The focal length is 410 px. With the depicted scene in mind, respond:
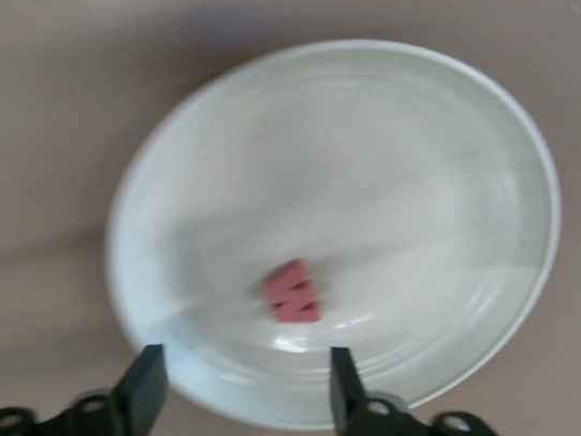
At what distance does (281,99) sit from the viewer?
166mm

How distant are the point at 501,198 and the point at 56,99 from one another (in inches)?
7.81

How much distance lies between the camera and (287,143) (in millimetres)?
178

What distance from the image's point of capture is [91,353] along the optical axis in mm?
220

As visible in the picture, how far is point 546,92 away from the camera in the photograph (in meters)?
0.185

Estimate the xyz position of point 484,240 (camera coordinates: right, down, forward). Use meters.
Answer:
(0.095, 0.011, 0.205)

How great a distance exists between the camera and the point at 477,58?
176 mm

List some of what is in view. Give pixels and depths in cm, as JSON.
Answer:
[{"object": "beige plate", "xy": [467, 96], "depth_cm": 16.4}]

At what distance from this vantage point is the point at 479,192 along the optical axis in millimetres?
194

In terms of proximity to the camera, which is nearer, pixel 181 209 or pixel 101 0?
pixel 101 0

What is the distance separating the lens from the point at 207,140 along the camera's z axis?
16.9 cm

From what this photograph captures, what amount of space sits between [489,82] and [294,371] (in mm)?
171

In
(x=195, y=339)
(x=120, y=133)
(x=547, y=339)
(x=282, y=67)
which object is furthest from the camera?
(x=547, y=339)

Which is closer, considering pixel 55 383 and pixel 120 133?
pixel 120 133

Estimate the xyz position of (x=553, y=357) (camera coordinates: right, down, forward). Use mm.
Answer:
(163, 86, 259)

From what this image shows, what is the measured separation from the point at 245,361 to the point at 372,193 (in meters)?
0.112

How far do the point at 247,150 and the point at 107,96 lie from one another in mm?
61

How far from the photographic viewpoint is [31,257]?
0.192m
